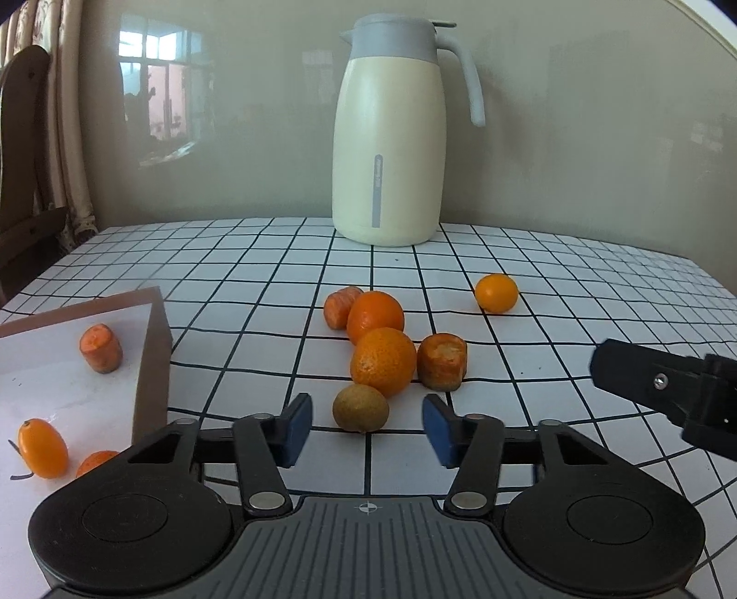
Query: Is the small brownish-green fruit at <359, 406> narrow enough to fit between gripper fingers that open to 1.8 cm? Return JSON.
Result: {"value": false}
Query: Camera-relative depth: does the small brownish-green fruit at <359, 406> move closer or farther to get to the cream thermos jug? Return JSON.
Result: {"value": "farther"}
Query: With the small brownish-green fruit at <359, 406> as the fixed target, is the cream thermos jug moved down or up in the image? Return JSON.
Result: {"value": "down"}
